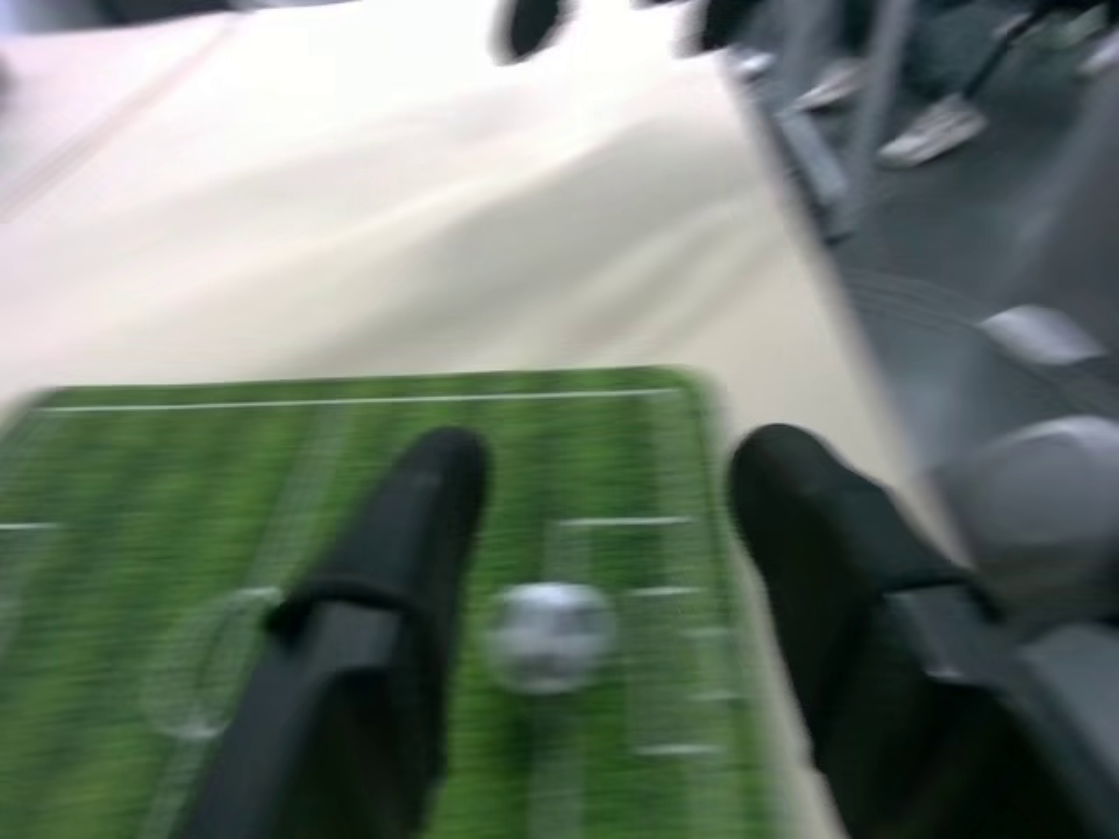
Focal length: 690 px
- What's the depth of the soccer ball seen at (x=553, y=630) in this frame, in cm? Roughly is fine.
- The soccer ball seen at (x=553, y=630) sits about 15 cm away.
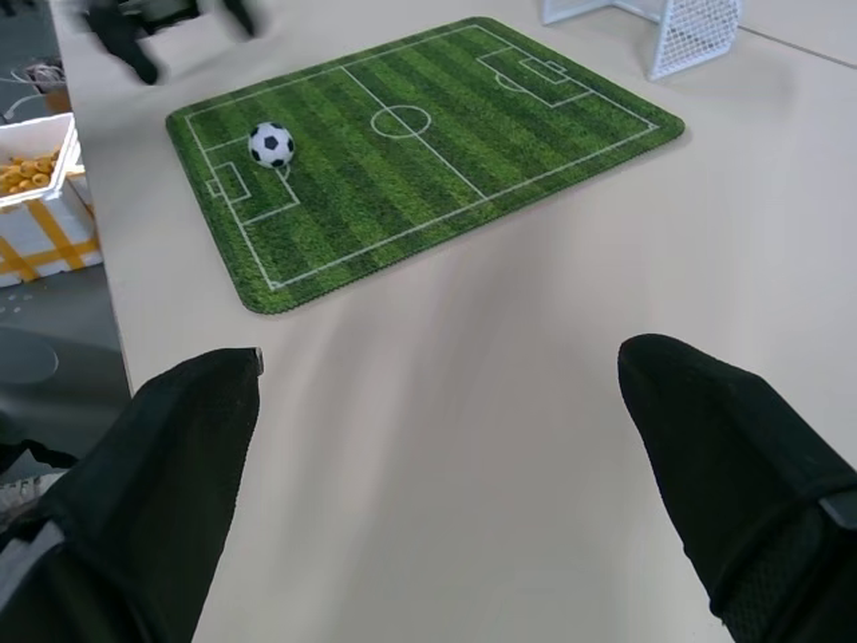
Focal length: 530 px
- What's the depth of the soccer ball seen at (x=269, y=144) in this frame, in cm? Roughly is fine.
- The soccer ball seen at (x=269, y=144) sits about 27 cm away.
